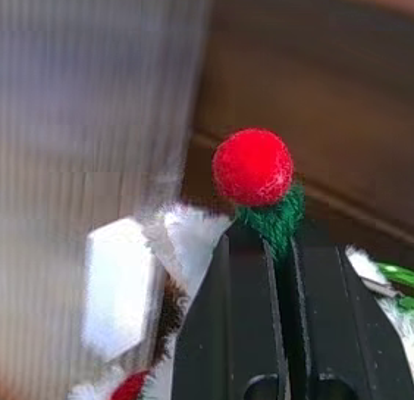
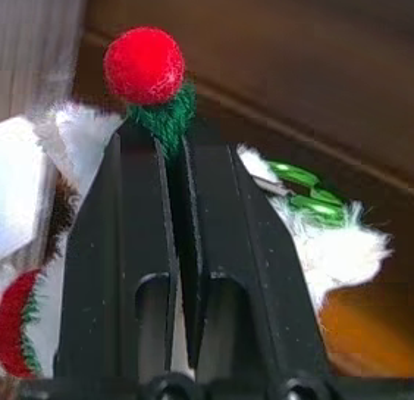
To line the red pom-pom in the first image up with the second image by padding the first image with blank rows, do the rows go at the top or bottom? bottom
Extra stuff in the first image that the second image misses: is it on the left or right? left
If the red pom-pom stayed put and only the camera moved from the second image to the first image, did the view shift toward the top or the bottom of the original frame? the top
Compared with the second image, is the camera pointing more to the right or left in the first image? left
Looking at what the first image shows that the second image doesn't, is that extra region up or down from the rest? up
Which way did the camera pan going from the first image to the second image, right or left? right
